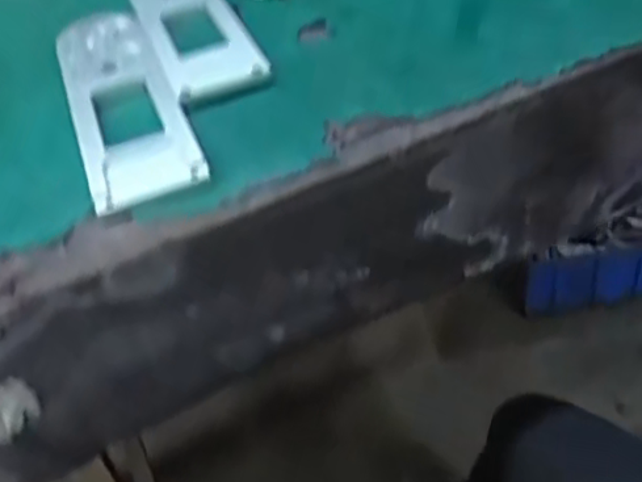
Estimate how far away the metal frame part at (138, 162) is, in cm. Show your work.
Edge pixels: (91, 15), (155, 197)
True span ≈ 15.6 cm
Apparent span = sqrt((155 - 91)^2 + (197 - 15)^2) = 193 px
Focal length ≈ 760 px
Distance = focal length * true span / apparent span = 760 * 15.6 / 193 = 61.4 cm
